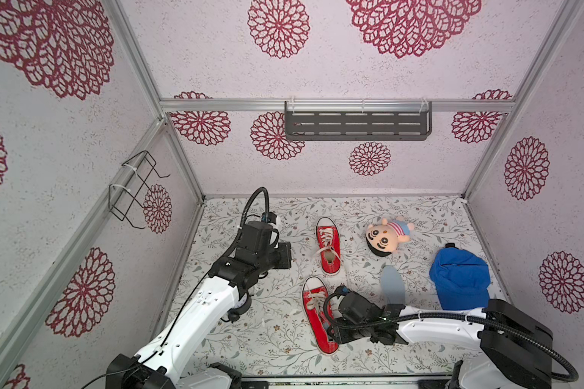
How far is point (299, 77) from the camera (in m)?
0.894
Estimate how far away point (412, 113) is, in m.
0.984
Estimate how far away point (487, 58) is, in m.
0.857
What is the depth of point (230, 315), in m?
0.889
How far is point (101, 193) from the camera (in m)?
0.720
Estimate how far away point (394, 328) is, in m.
0.592
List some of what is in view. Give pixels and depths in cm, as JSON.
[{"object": "cartoon boy plush doll", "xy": [383, 238], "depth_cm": 99.0}]
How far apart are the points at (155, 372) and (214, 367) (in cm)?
29.0
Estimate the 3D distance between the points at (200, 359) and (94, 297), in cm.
32.3
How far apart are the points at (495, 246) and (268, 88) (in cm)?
102.8
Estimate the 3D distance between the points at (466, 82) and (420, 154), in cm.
29.2
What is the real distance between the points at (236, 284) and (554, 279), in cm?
89.4
